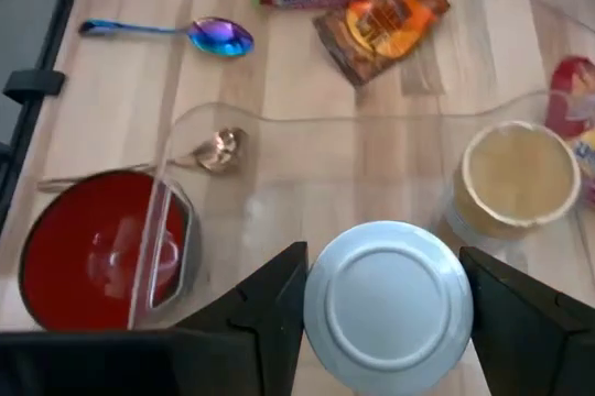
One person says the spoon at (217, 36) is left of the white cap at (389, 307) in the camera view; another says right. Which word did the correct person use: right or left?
left
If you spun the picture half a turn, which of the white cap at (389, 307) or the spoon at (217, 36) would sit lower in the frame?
the spoon
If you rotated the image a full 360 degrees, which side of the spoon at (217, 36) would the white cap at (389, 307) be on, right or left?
right
